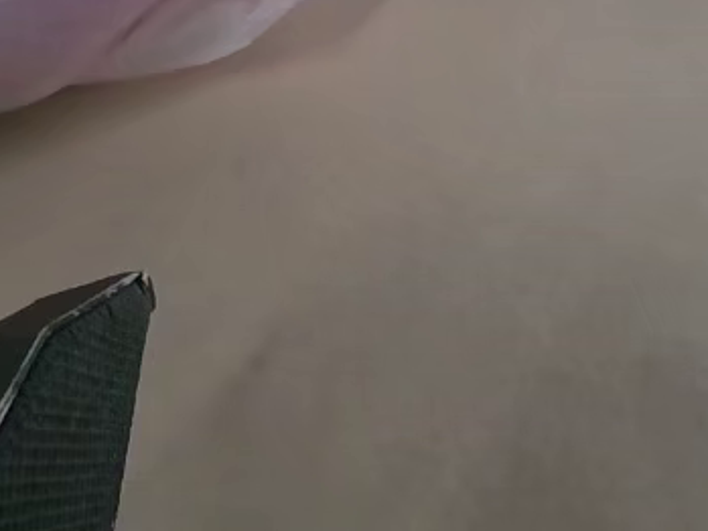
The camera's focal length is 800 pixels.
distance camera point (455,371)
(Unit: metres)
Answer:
around 0.137 m
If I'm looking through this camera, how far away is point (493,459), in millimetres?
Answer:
around 123 mm
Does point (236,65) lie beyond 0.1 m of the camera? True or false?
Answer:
true
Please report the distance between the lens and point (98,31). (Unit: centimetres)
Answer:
around 18.9 cm
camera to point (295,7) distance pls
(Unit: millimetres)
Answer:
around 234 mm
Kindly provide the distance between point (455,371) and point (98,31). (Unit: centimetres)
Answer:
around 12.0 cm
